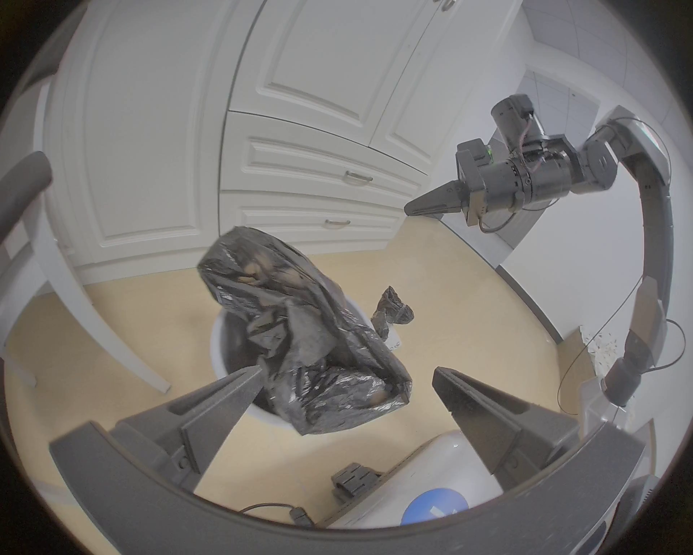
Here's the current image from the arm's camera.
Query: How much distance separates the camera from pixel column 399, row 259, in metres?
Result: About 1.019 m.
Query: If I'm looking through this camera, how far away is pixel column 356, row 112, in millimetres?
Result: About 402 mm.
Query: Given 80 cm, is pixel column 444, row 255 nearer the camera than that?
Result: No.
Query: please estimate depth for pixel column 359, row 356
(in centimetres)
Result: About 16.3 cm.
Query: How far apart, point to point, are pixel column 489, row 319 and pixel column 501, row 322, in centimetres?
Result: About 15.9 cm.
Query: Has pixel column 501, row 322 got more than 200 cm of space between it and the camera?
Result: No.
